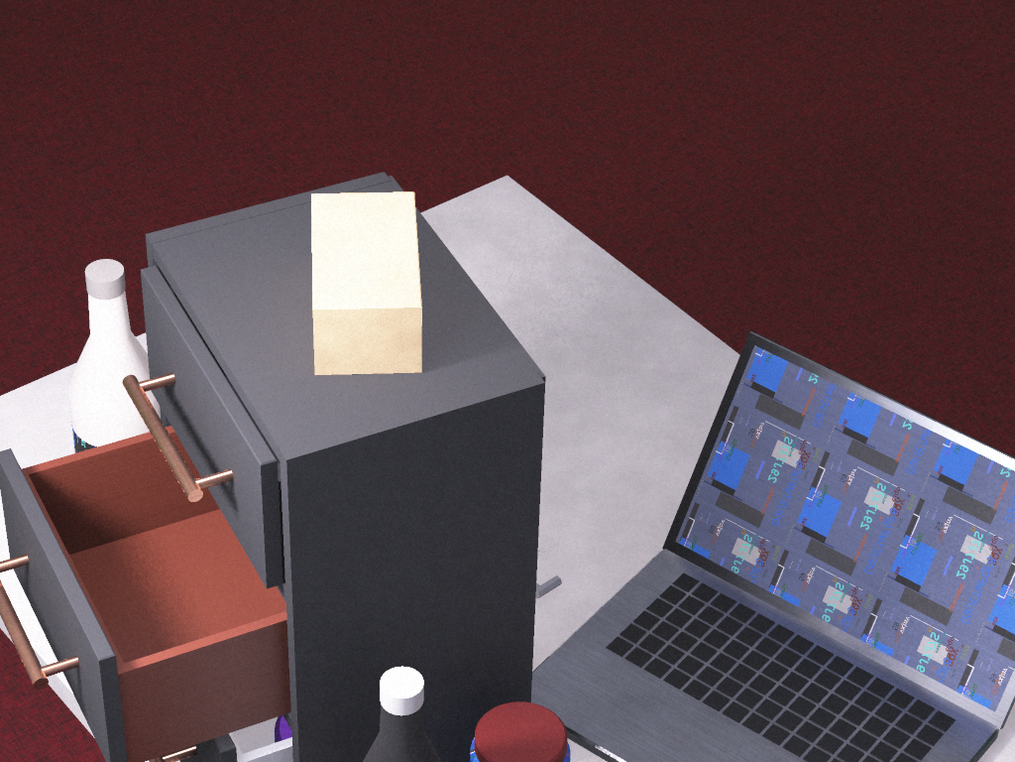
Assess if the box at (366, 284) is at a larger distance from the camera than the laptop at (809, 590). No
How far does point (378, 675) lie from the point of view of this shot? 6.0 feet
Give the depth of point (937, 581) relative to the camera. 6.7 feet
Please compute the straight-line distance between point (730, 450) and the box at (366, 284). 1.7 feet
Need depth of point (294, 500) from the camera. 5.5 feet
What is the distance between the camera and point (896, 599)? 6.8 feet
